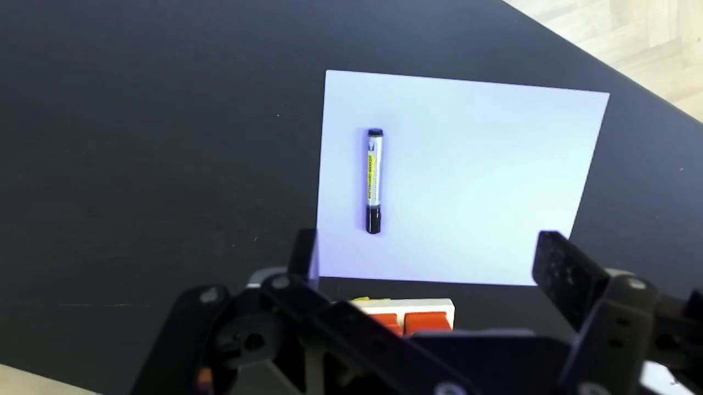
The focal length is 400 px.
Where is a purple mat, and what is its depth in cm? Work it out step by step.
Location: (472, 164)
Edge pixels: (319, 172), (582, 191)
Size in the image = sqrt((582 - 319)**2 + (191 - 172)**2) = 264 px
Actual size ~ 32.9 cm
Depth = focal length * actual size / size in the image = 400 * 32.9 / 264 = 49.8 cm
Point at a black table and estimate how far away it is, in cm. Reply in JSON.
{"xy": [165, 137], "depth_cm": 45.6}
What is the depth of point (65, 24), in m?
0.411
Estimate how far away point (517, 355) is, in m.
0.089
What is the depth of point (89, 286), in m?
0.518
